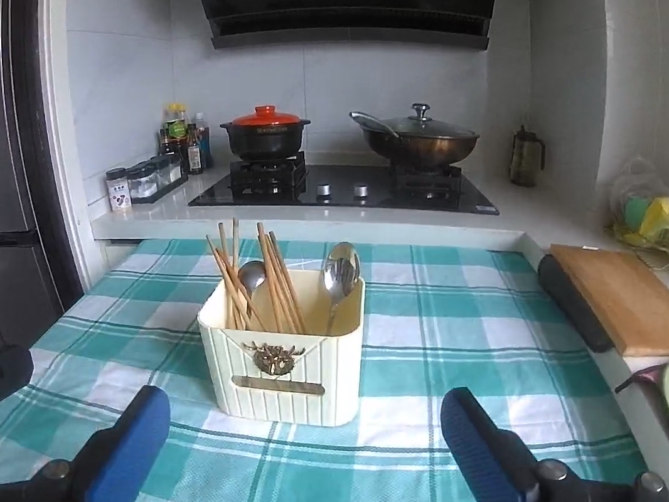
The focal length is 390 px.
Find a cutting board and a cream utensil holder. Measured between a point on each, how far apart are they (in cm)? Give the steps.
Cutting board: at (618, 295), depth ≈ 44.6 cm
Cream utensil holder: at (266, 374), depth ≈ 37.2 cm
Difference in the image plane ≈ 52.5 cm
Depth difference = 44.6 - 37.2 = 7.4 cm
Straight-line distance = √(difference in the image plane² + depth difference²) = √(52.5² + 7.4²) = 53.0 cm
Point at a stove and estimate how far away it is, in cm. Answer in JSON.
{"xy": [294, 182], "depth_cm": 101.3}
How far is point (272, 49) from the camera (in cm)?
113.2
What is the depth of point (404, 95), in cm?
114.5
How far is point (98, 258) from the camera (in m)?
0.917
